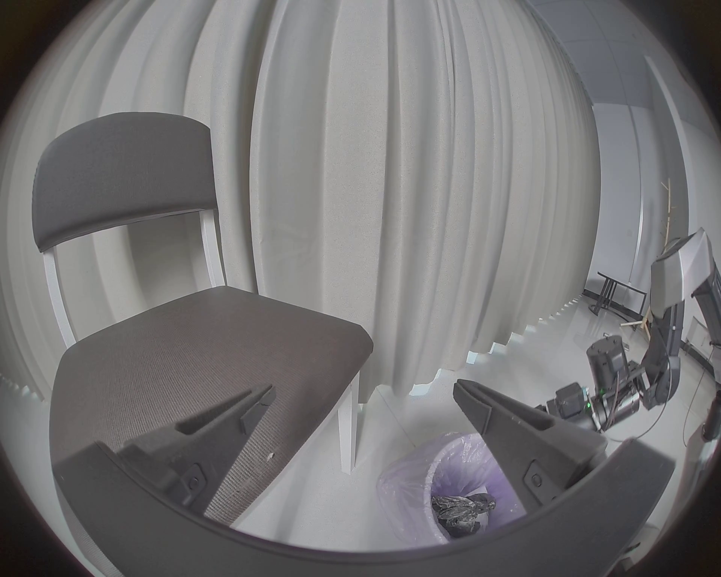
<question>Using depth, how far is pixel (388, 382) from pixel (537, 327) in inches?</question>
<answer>48.0 inches</answer>
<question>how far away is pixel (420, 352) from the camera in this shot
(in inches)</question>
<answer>22.2 inches</answer>
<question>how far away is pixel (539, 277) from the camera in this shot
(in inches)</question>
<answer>31.1 inches</answer>
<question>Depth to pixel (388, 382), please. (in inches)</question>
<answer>24.4 inches</answer>
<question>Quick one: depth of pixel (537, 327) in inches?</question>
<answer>41.3 inches</answer>
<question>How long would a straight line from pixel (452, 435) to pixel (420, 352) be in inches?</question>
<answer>11.5 inches</answer>
